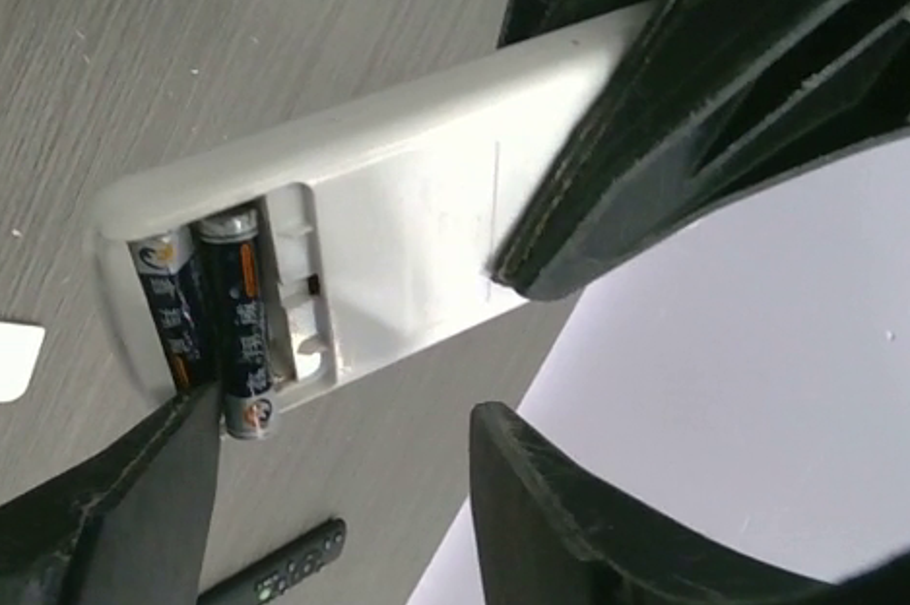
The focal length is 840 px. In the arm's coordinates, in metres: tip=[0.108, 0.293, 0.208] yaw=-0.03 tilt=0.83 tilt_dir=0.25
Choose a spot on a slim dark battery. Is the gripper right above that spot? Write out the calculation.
Slim dark battery: pixel (165, 253)
Spot straight below the gripper: (294, 373)
Error right in the picture ~ -0.019 m
Error up in the picture ~ 0.033 m
Picture right, in the arm's axes = (cos(yaw), sin(yaw)) = (cos(-0.03), sin(-0.03)) = (1.000, -0.030)
Picture up, in the arm's axes = (-sin(yaw), cos(yaw)) = (0.030, 1.000)
Move = error right * picture right + error up * picture up = -0.019 * (1.000, -0.030) + 0.033 * (0.030, 1.000) = (-0.018, 0.034) m
New position = tip + move = (0.108, 0.293) + (-0.018, 0.034) = (0.090, 0.327) m
Distance to move = sqrt((-0.018)**2 + 0.034**2) = 0.038 m
Lined up (within 0.02 m)? 0.038 >= 0.02, so no
